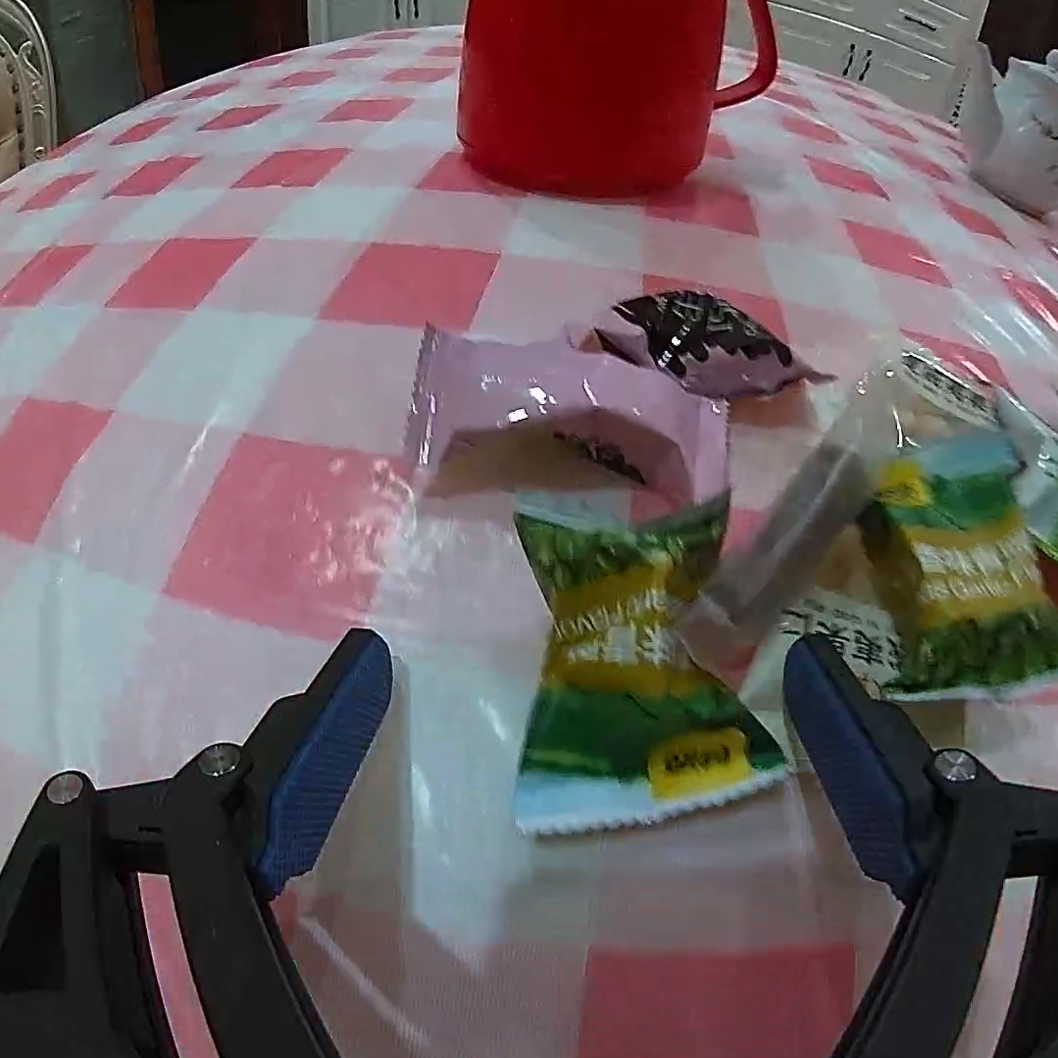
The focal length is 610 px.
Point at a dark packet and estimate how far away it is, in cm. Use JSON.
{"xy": [703, 344], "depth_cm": 17.3}
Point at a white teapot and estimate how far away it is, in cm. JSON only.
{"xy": [1032, 137], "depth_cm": 35.3}
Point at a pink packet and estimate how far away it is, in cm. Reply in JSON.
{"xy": [566, 427], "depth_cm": 14.8}
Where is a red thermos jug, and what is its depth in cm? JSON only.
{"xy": [595, 15], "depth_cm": 20.6}
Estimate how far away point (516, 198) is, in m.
0.263
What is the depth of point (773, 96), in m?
0.491
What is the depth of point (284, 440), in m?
0.156
